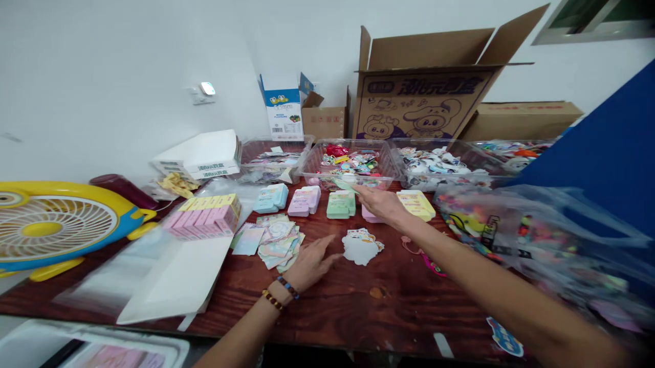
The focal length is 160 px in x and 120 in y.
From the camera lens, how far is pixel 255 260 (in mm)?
399

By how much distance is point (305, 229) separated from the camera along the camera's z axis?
485mm

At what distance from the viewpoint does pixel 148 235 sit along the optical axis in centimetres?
46.5

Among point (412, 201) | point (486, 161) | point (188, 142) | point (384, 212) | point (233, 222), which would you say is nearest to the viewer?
point (384, 212)

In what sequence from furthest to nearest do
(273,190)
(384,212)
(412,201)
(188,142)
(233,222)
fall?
1. (188,142)
2. (273,190)
3. (412,201)
4. (233,222)
5. (384,212)

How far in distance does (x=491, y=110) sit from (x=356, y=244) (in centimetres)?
109.1

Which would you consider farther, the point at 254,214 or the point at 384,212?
the point at 254,214

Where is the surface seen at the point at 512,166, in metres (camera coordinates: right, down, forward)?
(0.728, -0.088, 0.609)

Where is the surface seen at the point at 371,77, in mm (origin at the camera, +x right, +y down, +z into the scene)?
(214, -619, 699)

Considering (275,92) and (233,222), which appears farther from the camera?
(275,92)

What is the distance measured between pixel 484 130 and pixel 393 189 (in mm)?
749

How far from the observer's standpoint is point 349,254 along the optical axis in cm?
39.8

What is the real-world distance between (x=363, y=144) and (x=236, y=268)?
98.2cm

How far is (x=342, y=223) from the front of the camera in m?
0.49

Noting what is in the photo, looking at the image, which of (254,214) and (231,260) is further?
(254,214)

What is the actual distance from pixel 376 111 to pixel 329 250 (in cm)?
87.0

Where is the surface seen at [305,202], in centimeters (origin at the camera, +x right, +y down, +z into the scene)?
(-5.6, 8.1, 50.8)

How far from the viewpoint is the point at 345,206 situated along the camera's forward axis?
499mm

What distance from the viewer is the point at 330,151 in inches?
33.97

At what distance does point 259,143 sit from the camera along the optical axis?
0.90m

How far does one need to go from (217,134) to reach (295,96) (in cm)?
54.0

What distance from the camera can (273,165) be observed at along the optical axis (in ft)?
2.50

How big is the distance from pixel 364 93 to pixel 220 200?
0.86 m
